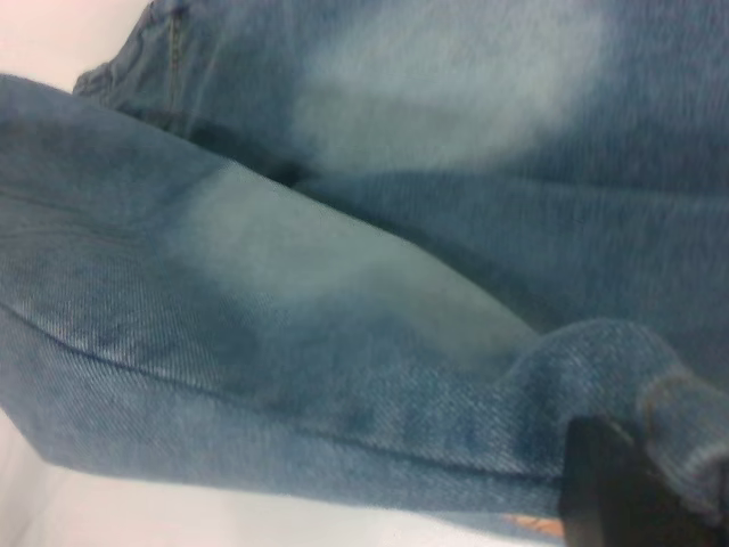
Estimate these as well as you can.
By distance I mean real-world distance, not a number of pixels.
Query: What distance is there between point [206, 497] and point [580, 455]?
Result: A string stretched from point [206, 497] to point [580, 455] would measure 365 millimetres.
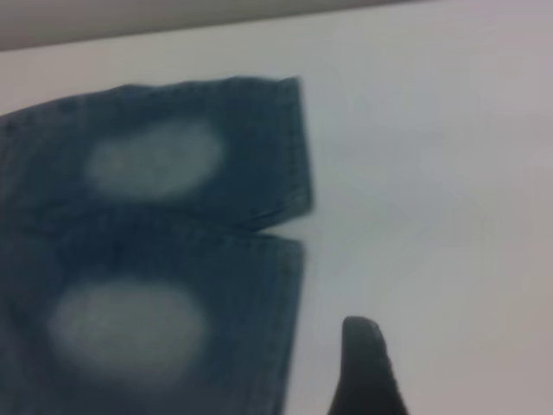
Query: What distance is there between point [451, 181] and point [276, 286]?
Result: A string stretched from point [451, 181] to point [276, 286] would measure 202 millimetres.
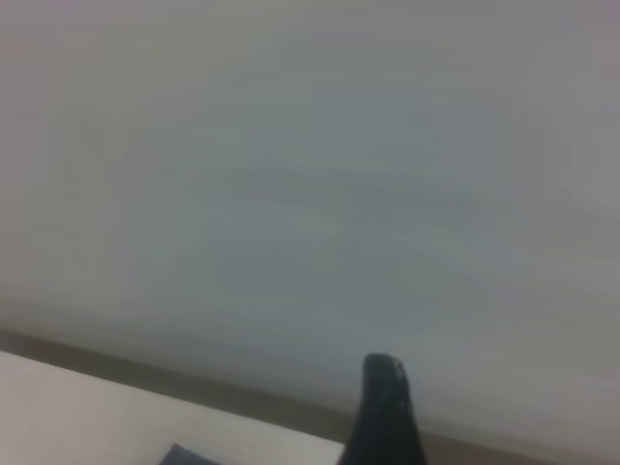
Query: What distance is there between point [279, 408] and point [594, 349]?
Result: A string stretched from point [279, 408] to point [594, 349] would measure 352 millimetres.
